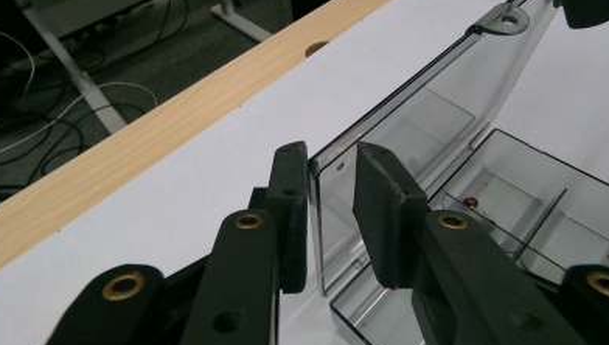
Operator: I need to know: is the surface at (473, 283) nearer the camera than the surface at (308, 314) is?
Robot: yep
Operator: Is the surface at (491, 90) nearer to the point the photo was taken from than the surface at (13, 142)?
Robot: yep
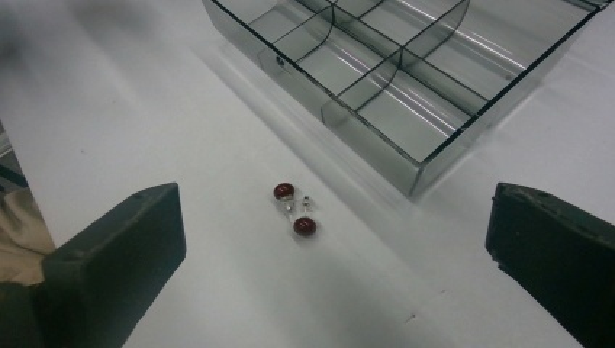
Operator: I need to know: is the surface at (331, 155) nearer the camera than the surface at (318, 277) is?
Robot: nope
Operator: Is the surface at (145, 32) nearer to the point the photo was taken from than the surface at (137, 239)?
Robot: nope
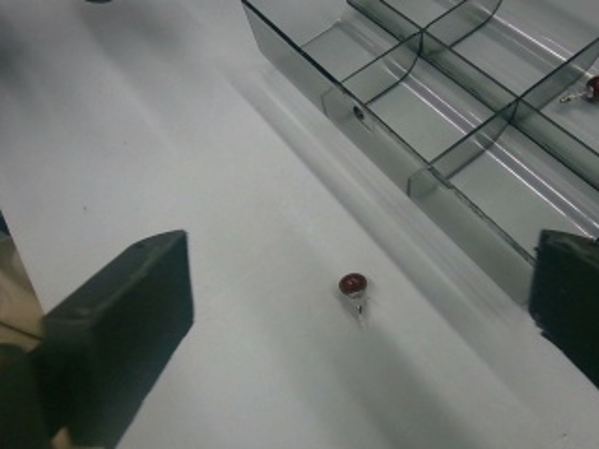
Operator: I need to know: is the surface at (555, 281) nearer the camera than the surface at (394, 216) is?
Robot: yep
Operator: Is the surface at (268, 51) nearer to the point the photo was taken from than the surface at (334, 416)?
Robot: nope
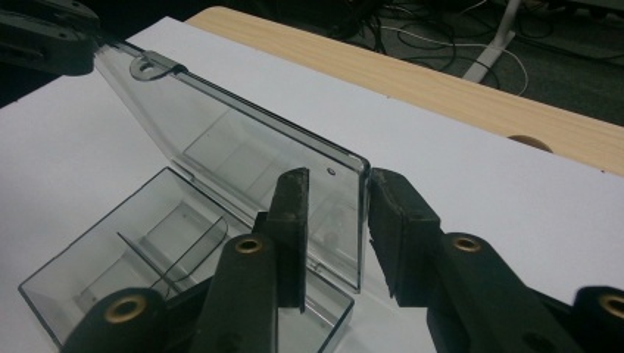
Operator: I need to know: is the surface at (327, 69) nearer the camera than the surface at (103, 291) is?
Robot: nope
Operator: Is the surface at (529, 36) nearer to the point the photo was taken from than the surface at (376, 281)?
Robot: nope
